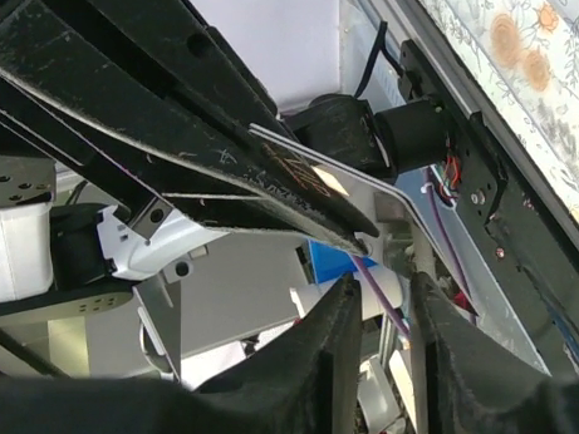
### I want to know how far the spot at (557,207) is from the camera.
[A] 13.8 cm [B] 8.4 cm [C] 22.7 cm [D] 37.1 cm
[D]

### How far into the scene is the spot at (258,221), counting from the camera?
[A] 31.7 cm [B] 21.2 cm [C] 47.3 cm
[B]

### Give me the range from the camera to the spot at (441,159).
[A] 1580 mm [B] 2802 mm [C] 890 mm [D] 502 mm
[D]

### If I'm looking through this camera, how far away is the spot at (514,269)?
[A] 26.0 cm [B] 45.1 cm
[B]

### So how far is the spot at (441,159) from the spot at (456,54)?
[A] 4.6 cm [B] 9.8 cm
[B]

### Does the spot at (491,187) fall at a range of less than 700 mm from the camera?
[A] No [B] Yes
[B]

